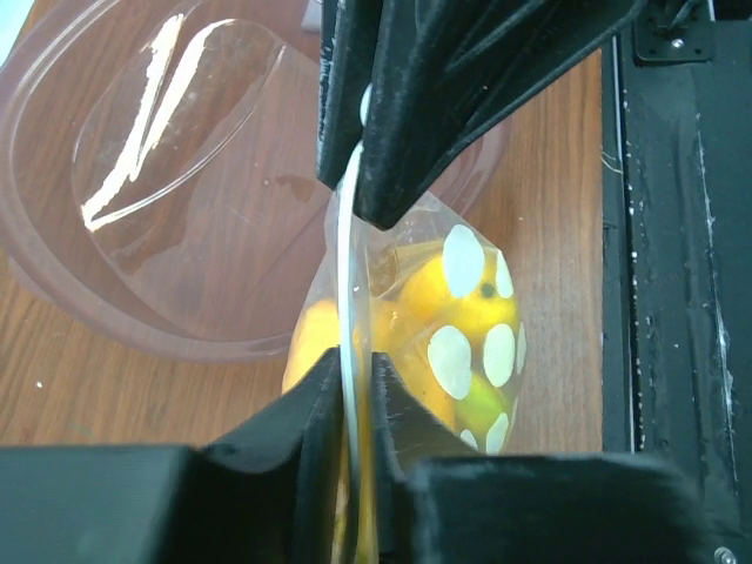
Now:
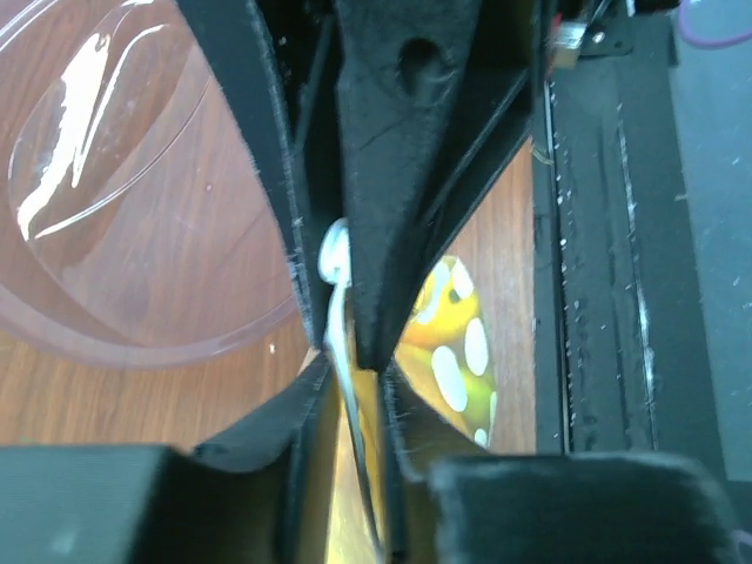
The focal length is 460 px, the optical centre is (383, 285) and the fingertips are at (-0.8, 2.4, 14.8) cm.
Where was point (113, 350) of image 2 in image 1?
[165, 339]
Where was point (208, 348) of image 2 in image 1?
[261, 347]
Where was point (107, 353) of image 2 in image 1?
[159, 341]
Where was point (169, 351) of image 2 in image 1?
[221, 346]
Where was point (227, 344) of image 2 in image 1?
[280, 345]
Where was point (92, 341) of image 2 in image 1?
[144, 328]
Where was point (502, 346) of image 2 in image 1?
[568, 358]
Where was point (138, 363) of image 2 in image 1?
[189, 355]
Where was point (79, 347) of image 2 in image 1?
[132, 333]
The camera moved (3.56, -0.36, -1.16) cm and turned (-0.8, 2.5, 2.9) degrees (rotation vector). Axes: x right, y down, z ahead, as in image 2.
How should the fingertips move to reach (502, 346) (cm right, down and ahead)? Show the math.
In image 1: (568, 358)
Lens distortion: small
Without the rotation = (568, 358) rotated by (0.8, -2.5, -2.9) degrees = (548, 342)
Disparity in x = 548 − 502 = 46 px
Pixels from centre = 548 − 383 = 165 px
Depth = (focal length × move right − pixels from centre × move ahead) ÷ disparity = (460 × 3.56 − 165 × (-1.16)) ÷ 46 = (1637.6 − (-191.4)) ÷ 46 = 1829 ÷ 46 = 39.8 cm
Right of the camera = (x − centre x) × depth ÷ focal length = (502 − 383) × 39.8 ÷ 460 = 10.3 cm
Down from the camera = (y − centre y) × depth ÷ focal length = (346 − 285) × 39.8 ÷ 460 = 5.3 cm
Offset = (right, down, depth) − fingertips = (10.3, 5.3, 39.8) − (-0.8, 2.4, 14.8) = (11.1, 2.9, 25.0) cm
Between the fingers? no
